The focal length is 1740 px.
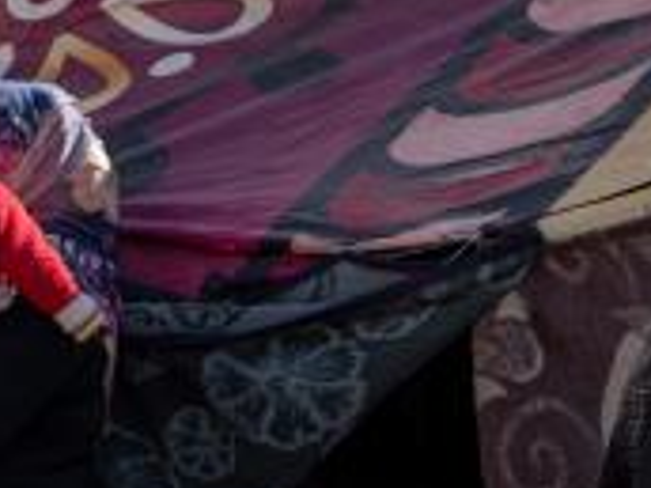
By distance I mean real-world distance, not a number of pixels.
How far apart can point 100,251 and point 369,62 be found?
32.9 inches

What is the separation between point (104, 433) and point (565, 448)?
850 millimetres

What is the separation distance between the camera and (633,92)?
3.21m

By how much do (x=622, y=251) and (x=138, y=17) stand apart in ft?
5.16

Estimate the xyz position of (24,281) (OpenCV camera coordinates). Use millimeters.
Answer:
(-518, 65, 2962)

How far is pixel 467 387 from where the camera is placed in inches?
148

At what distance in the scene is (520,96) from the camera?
11.3 ft

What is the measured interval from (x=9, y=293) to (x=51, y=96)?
0.47 m

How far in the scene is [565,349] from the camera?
3.10m

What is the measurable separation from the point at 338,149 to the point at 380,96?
0.18 m

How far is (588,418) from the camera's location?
10.1 ft

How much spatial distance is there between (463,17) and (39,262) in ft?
4.00

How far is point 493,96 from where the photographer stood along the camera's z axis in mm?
3497

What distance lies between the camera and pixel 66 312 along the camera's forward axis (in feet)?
9.73

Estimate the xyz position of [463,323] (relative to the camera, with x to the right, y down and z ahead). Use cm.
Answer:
(24, 14, 311)

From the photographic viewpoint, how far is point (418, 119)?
358 cm

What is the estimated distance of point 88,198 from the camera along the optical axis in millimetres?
3287

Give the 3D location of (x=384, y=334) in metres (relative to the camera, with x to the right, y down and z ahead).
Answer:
(0.11, 0.17, 3.18)
